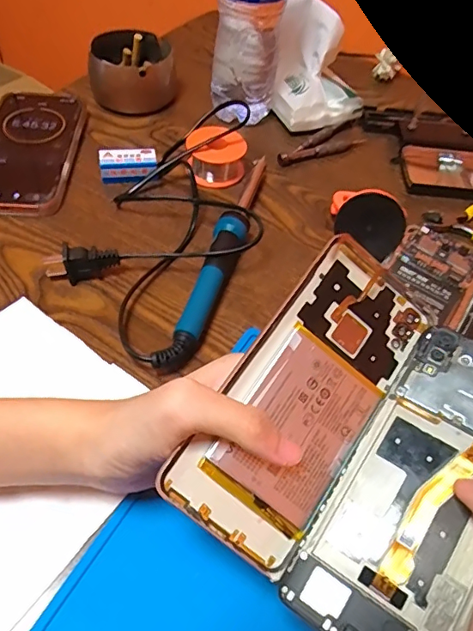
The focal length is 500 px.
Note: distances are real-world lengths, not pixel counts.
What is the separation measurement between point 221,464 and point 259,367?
4.8 cm

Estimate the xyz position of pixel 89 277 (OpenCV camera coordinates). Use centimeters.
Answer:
(-11.0, -2.8, 37.6)

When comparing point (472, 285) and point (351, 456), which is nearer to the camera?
point (351, 456)

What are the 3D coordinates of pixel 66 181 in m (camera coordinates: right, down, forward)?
(-0.148, -0.116, 0.437)

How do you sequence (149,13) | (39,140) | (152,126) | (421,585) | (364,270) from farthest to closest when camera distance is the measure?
(149,13) > (152,126) > (39,140) > (364,270) > (421,585)

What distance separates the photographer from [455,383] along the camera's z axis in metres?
0.24

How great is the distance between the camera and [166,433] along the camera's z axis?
20.8 centimetres

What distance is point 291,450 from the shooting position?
0.708 ft

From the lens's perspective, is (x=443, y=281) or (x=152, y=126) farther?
(x=152, y=126)

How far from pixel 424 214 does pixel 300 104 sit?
0.17m

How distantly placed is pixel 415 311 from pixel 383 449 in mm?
77

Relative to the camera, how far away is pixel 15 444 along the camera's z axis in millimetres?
231

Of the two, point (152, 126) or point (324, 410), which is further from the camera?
point (152, 126)

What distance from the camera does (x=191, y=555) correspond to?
0.865 feet

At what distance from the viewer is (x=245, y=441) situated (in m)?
0.21

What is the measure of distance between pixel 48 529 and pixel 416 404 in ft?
0.66

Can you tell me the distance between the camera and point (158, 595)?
25.3 cm

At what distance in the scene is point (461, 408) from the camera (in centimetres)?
23.6

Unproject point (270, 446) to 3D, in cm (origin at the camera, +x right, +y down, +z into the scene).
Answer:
(1.4, 5.5, 21.1)

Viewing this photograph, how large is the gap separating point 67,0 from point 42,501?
1.55m

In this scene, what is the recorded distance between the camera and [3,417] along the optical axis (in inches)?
9.29

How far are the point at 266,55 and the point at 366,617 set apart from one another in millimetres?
452

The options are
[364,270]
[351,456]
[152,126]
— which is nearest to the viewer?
[351,456]
